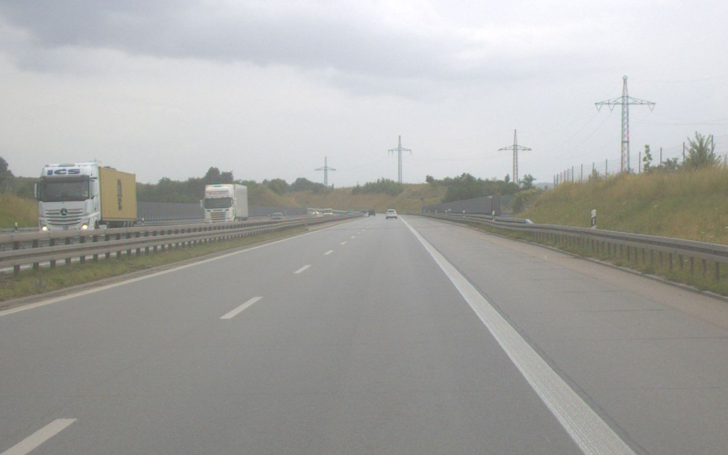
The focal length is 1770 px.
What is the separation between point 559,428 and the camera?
1228 centimetres

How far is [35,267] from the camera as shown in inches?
1494

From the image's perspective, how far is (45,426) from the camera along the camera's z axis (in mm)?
12523

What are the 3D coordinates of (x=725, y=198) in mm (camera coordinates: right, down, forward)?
(10154, -800, 49522)

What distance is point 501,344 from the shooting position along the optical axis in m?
19.4

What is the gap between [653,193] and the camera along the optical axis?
207ft

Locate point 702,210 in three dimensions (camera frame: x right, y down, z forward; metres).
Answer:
(9.36, -0.46, 48.69)

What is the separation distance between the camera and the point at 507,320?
2335 cm

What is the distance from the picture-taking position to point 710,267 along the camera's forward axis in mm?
36309

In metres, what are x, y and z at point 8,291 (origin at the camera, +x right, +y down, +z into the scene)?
(-6.43, 1.15, 32.20)

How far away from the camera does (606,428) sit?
1223cm

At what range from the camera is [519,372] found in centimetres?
1636
